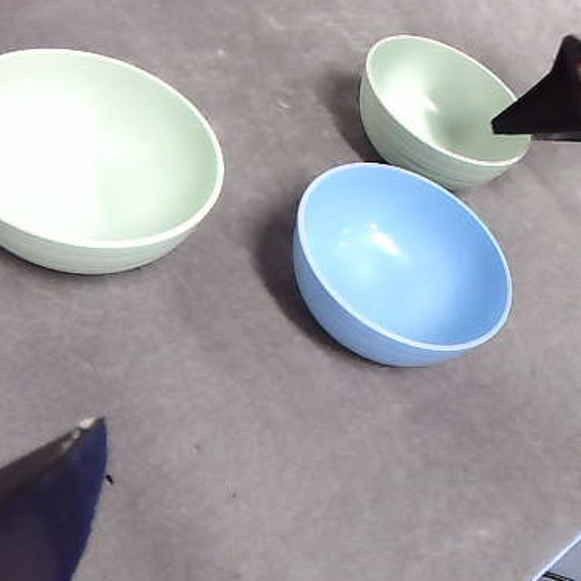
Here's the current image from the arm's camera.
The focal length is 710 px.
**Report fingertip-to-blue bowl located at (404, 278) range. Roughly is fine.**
34 centimeters

